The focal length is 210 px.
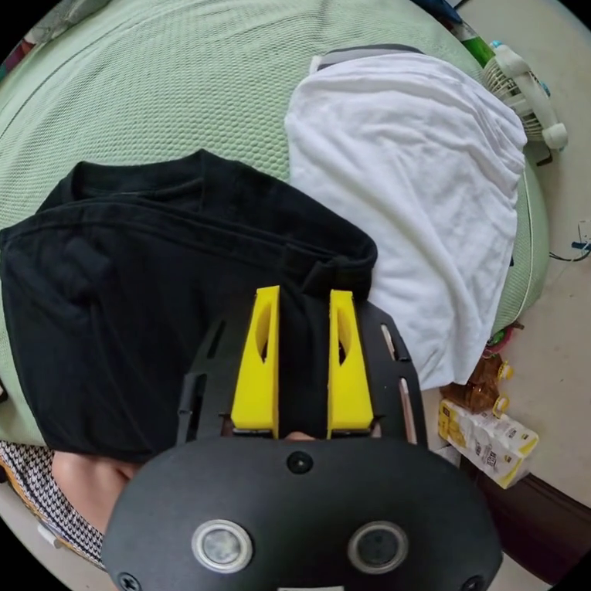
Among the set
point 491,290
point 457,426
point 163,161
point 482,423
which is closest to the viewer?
point 163,161

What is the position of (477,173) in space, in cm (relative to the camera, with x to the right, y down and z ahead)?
(15.9, -10.8, 12.8)

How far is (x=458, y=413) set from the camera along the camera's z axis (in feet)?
2.341

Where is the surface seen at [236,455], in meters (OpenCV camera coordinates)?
(-0.016, 0.041, 0.045)

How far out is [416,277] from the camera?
0.153 m

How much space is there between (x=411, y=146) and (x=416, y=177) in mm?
25

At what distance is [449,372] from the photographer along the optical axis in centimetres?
21.3

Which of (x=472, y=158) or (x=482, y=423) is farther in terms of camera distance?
(x=482, y=423)

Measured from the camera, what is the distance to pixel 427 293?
0.156 metres

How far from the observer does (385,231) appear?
0.484 feet

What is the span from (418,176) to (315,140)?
83 mm

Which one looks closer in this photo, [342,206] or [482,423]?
[342,206]

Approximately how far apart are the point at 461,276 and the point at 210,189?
0.224 m

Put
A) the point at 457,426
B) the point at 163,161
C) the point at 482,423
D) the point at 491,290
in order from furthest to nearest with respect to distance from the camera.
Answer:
1. the point at 457,426
2. the point at 482,423
3. the point at 491,290
4. the point at 163,161

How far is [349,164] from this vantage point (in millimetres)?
137

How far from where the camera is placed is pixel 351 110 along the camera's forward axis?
125mm

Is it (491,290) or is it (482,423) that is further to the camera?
(482,423)

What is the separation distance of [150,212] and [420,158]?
0.716ft

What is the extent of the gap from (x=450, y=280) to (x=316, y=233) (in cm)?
11.8

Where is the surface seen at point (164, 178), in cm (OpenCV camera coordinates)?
(-11.5, -10.1, 15.2)

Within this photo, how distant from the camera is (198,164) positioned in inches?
6.07

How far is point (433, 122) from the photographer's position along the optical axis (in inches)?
4.37

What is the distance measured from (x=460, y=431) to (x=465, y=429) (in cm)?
4.8
